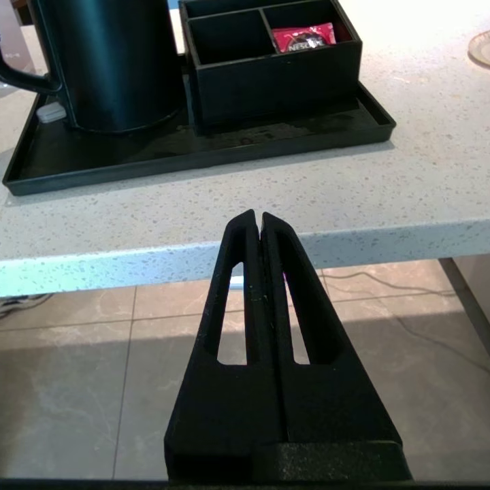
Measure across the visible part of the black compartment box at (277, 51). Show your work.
Physical span ≈ 16.7 cm
Endpoints: (189, 64), (360, 40)
Span in pixels = √((360 - 189)² + (64 - 40)²) = 173 px
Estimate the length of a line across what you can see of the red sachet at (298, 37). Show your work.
Physical span ≈ 6.2 cm
Endpoints: (276, 40), (334, 34)
Span in pixels = √((334 - 276)² + (40 - 34)²) = 58 px
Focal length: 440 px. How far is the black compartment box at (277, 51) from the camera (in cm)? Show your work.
Distance = focal length × physical span / span in pixels = 440 × 16.7 / 173 = 42.5 cm
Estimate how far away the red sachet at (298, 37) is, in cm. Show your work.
Distance = focal length × physical span / span in pixels = 440 × 6.2 / 58 = 47.0 cm
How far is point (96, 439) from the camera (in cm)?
112.7
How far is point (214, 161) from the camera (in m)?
0.40
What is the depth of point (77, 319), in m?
1.40
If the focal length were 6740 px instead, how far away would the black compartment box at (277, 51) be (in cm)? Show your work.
Distance = focal length × physical span / span in pixels = 6740 × 16.7 / 173 = 650.6 cm
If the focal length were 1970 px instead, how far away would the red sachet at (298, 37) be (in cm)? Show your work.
Distance = focal length × physical span / span in pixels = 1970 × 6.2 / 58 = 210.6 cm
